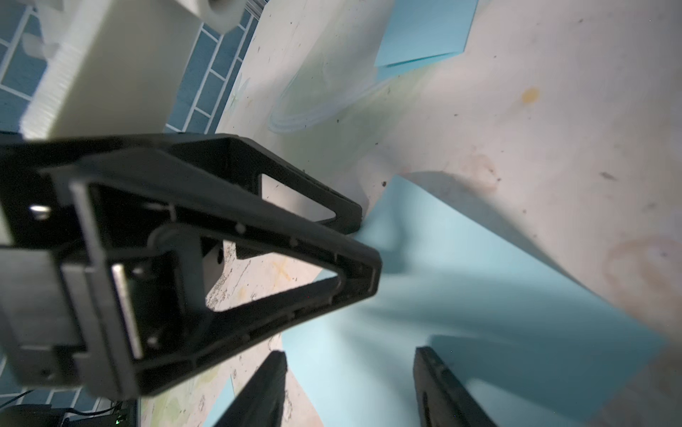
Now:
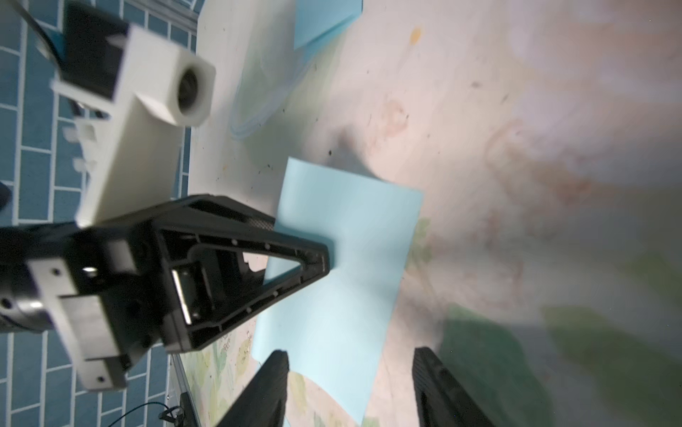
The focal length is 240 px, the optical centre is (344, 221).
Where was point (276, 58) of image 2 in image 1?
[343, 67]
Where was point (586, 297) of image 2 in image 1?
out of view
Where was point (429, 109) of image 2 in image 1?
[532, 182]
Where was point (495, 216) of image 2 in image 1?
[606, 343]
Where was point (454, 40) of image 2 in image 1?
[584, 117]
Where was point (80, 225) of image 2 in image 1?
moved
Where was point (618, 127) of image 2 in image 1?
out of view
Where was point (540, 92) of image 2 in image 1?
out of view
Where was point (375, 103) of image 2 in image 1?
[457, 151]
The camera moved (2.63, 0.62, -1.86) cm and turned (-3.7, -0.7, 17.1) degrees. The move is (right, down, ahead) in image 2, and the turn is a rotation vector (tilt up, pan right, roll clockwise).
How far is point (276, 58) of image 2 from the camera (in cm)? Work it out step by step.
Match in image 1: (343, 67)
Lens distortion: small, but non-square pixels can throw off triangulation
Depth ≈ 22.6 cm
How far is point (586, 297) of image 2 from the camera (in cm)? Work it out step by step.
Match in image 1: out of view, so can't triangulate
Depth ≈ 6.8 cm
